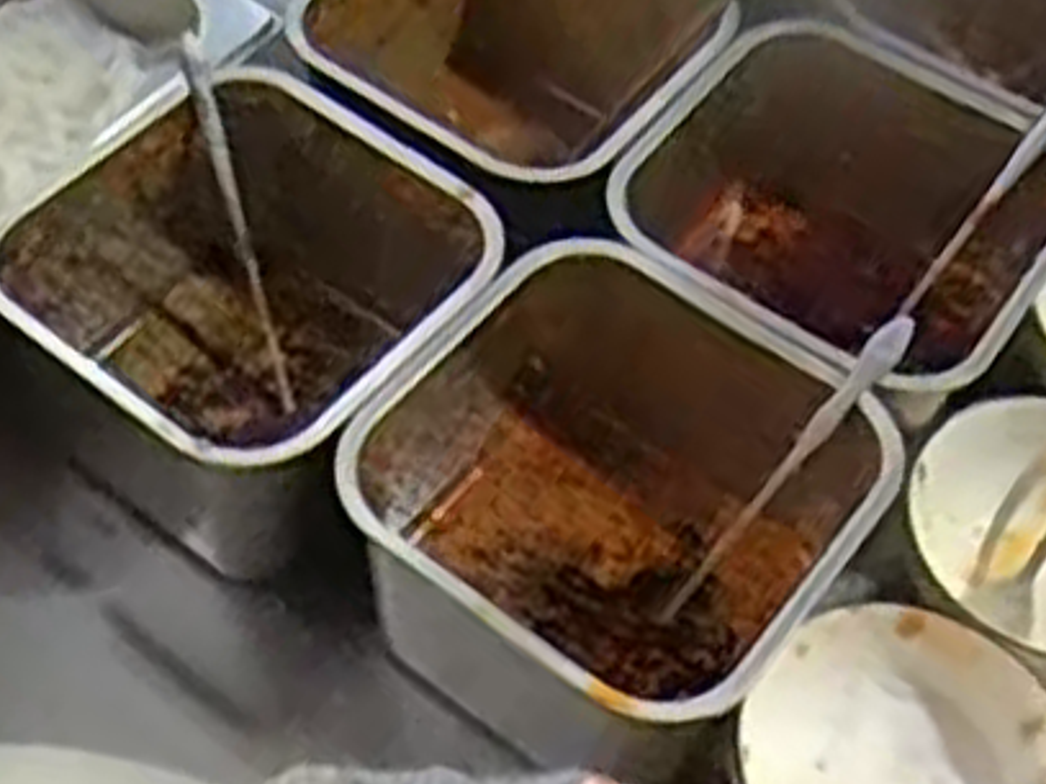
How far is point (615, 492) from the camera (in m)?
0.566
